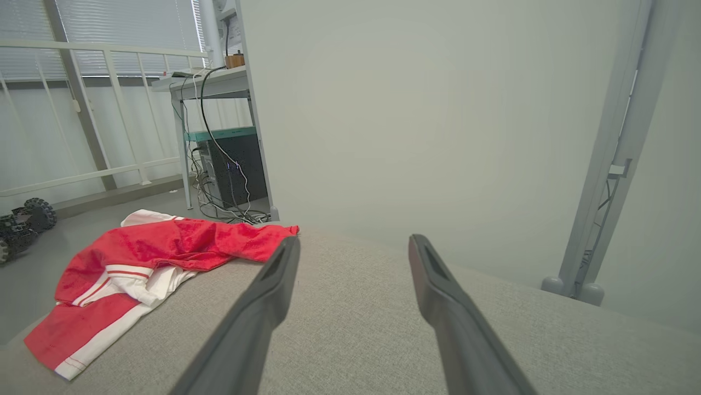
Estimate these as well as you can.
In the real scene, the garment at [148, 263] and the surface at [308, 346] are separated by 26.3 cm, point to point.
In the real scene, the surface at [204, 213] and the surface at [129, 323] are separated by 159.9 cm, point to point.
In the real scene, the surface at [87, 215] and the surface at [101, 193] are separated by 22.7 cm, point to point.
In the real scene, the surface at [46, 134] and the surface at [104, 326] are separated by 241.2 cm, point to point.
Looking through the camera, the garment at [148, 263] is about 37.1 cm away.
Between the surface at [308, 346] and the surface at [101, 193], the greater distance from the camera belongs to the surface at [101, 193].
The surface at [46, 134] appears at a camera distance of 179.9 cm.
